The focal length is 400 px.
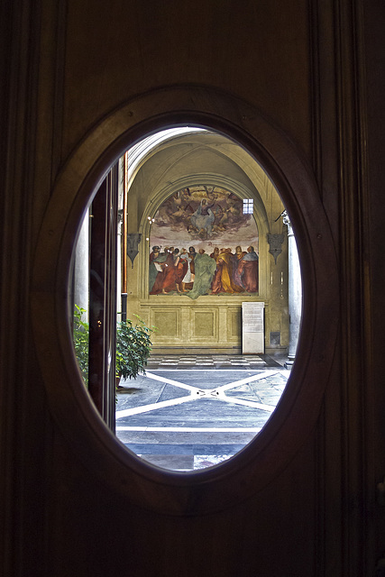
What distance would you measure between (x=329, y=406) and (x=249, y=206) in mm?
11595

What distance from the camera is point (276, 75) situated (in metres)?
0.95

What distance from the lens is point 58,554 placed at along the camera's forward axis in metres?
0.89

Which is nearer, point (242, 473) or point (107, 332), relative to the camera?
point (242, 473)

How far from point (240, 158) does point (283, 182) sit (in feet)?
35.4

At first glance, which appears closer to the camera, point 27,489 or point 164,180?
point 27,489

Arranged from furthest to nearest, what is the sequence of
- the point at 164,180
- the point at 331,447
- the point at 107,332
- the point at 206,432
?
the point at 164,180 → the point at 206,432 → the point at 107,332 → the point at 331,447

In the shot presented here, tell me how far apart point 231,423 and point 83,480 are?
315cm

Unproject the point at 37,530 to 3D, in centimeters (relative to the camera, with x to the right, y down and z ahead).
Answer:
(-35, 54, 89)

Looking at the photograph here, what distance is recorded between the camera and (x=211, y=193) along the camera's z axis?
1245 cm

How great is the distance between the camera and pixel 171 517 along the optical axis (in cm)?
88

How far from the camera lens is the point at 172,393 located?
5.63m

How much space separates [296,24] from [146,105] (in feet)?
1.36

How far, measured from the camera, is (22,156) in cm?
92

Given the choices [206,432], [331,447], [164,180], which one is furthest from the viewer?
[164,180]

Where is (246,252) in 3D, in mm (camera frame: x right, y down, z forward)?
(1667, -1098, 12320)

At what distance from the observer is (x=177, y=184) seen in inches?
472

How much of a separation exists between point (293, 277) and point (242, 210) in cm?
429

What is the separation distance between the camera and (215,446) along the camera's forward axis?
3.01 m

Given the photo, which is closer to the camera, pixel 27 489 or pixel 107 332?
pixel 27 489

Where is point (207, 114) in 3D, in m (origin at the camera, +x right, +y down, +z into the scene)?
(0.04, -0.41, 0.94)

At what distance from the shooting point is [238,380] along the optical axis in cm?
683

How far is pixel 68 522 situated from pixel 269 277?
11505mm
